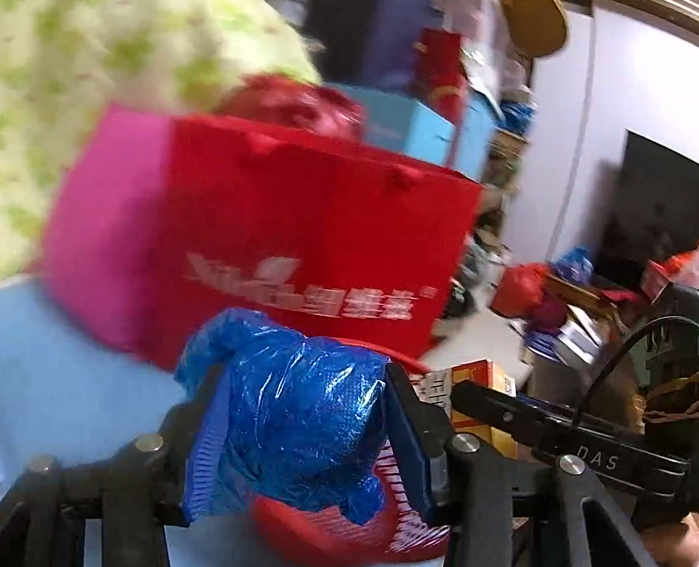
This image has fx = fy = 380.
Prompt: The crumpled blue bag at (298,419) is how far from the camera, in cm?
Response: 10.5 centimeters

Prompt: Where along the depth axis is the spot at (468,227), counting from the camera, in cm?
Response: 40.1 centimeters

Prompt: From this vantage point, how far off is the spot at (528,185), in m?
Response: 2.101 meters

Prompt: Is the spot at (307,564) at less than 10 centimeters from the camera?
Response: Nope

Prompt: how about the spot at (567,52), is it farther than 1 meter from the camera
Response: Yep

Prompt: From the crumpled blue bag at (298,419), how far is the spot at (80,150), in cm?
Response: 82.7 centimeters

